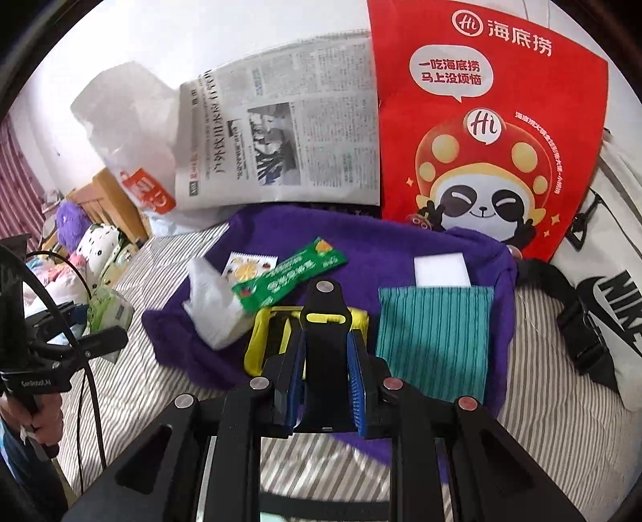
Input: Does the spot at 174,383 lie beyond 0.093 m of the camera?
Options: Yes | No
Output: Yes
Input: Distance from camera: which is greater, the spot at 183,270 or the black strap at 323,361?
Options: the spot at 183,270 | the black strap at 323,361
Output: the spot at 183,270
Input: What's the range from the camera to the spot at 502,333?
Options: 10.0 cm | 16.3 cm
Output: 16.3 cm
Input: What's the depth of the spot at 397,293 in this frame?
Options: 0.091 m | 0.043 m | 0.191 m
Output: 0.191 m
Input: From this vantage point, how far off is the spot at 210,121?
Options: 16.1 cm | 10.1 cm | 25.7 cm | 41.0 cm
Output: 25.7 cm
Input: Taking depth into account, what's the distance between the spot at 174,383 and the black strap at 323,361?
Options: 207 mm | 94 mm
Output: 207 mm
